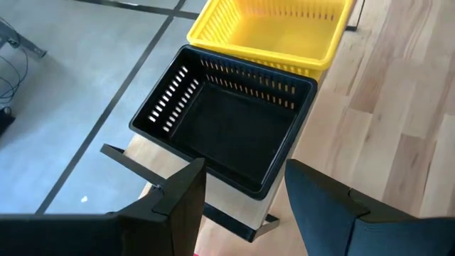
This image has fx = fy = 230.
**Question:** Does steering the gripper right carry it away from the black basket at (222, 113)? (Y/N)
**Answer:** Y

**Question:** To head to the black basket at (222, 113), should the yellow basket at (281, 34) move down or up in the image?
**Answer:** down

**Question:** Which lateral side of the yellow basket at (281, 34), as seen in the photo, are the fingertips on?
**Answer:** left

